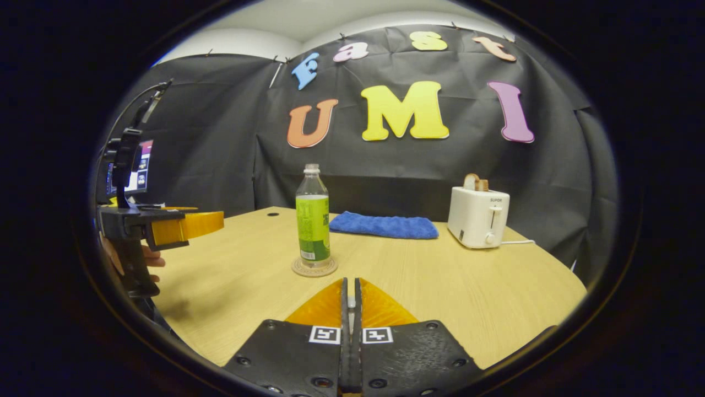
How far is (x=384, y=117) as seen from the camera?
2.147 feet

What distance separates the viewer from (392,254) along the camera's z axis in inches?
15.24

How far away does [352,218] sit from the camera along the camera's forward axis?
64.6cm

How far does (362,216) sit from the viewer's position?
652 mm

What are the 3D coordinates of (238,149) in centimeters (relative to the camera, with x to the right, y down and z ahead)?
(-73.1, -38.1, 88.1)

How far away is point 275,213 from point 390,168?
0.57 meters

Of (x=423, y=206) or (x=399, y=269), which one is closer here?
(x=399, y=269)

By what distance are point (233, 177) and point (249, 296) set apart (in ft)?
3.08

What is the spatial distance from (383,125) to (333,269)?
2.091 feet

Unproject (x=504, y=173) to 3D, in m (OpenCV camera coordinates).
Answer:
(0.541, -0.122, 0.454)

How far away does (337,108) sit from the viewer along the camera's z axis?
74.7 centimetres

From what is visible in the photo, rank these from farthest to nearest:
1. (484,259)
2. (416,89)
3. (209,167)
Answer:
(209,167), (416,89), (484,259)

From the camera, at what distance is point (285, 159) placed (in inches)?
34.98

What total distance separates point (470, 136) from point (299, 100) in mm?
939

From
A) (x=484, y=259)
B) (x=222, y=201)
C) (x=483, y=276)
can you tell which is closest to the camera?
(x=483, y=276)

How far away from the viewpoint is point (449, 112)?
0.51 m

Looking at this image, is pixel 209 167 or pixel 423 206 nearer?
pixel 423 206

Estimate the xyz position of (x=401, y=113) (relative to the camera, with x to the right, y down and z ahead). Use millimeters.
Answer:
(190, -413, 614)

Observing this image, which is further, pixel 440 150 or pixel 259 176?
pixel 259 176

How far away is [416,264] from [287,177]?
0.81 meters

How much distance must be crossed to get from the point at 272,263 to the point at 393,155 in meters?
0.59

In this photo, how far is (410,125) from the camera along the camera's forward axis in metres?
0.61

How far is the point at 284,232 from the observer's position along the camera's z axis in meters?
0.52
